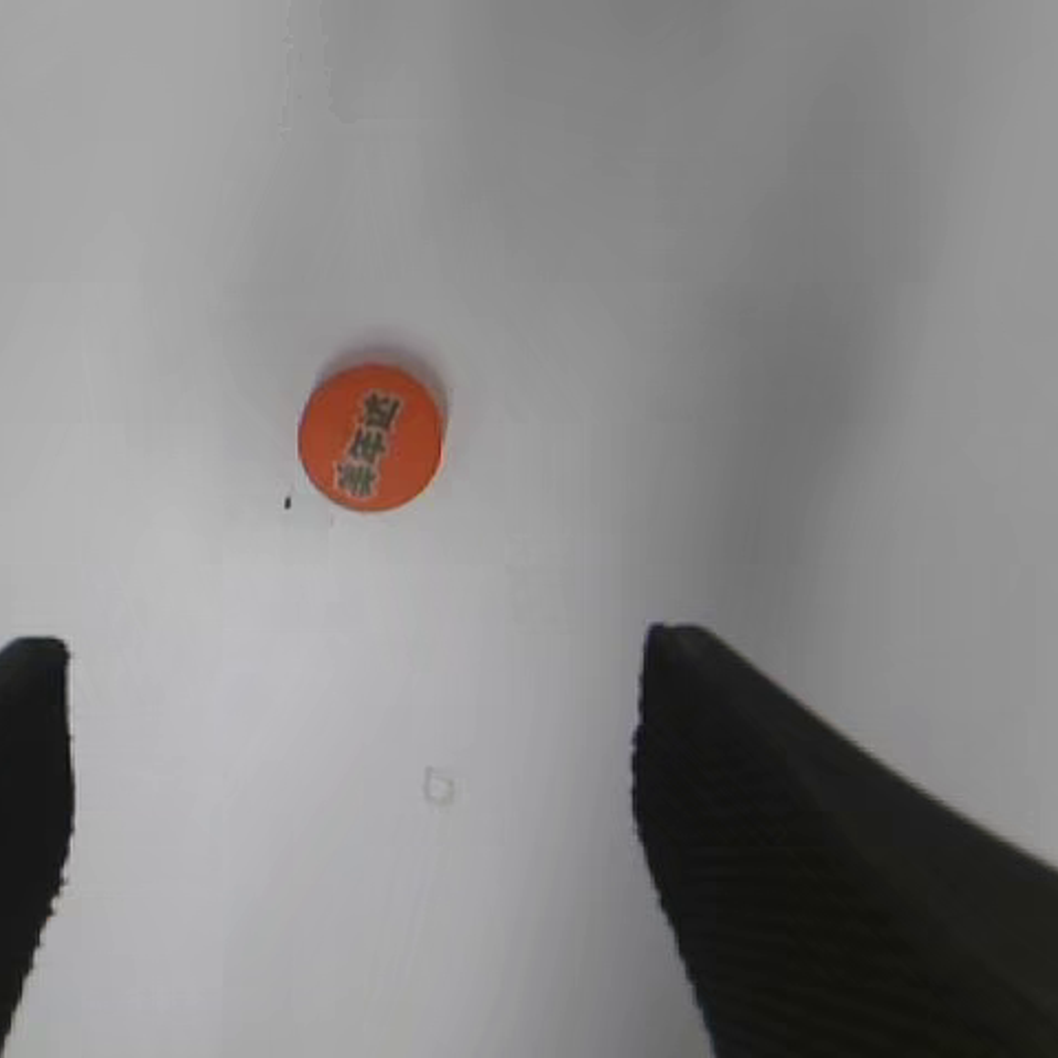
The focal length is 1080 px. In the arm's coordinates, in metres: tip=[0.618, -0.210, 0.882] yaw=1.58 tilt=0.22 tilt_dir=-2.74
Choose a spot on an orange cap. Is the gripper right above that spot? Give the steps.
Orange cap: pixel (371, 424)
Where the gripper would land: (388, 514)
Error right in the picture ~ -0.003 m
Error up in the picture ~ 0.018 m
Picture right, in the arm's axes = (cos(yaw), sin(yaw)) = (cos(1.58), sin(1.58)) = (-0.009, 1.000)
Picture up, in the arm's axes = (-sin(yaw), cos(yaw)) = (-1.000, -0.009)
Move = error right * picture right + error up * picture up = -0.003 * (-0.009, 1.000) + 0.018 * (-1.000, -0.009) = (-0.018, -0.003) m
New position = tip + move = (0.618, -0.210) + (-0.018, -0.003) = (0.600, -0.213) m
Length of the move = sqrt((-0.018)**2 + (-0.003)**2) = 0.018 m
Lined up (within 0.02 m)? 0.018 < 0.02, so yes
